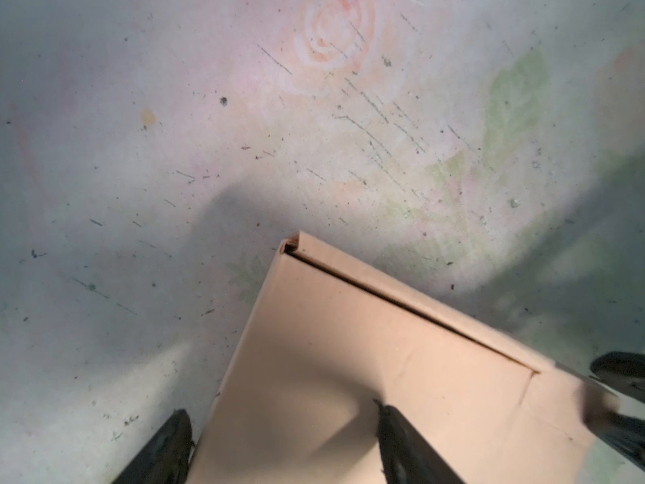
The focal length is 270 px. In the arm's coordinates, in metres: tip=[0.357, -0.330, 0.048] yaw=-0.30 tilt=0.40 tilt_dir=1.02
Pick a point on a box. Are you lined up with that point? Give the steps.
Box: at (347, 339)
Where the gripper would land: (285, 411)
Gap right in the picture ~ 0.019 m
Gap up in the picture ~ 0.027 m
Picture right, in the arm's axes = (cos(yaw), sin(yaw)) = (cos(-0.30), sin(-0.30)) = (0.955, -0.296)
Picture up, in the arm's axes = (-sin(yaw), cos(yaw)) = (0.296, 0.955)
Move = gap right * picture right + gap up * picture up = 0.019 * (0.955, -0.296) + 0.027 * (0.296, 0.955) = (0.026, 0.020) m
New position = tip + move = (0.357, -0.330) + (0.026, 0.020) = (0.383, -0.310) m
Length of the move = sqrt(0.026**2 + 0.020**2) = 0.033 m
Lined up (within 0.02 m)? 0.033 >= 0.02, so no
